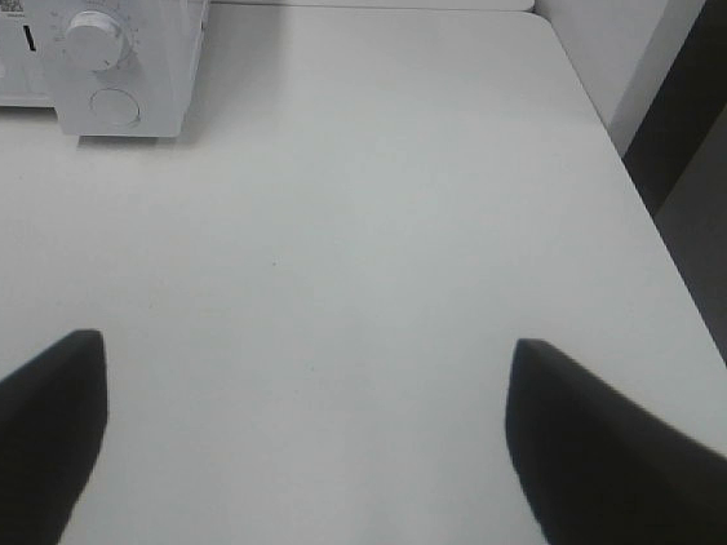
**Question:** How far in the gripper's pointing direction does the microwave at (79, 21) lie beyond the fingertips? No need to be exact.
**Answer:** Close to 14 in.

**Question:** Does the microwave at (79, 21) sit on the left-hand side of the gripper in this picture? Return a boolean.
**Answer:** true

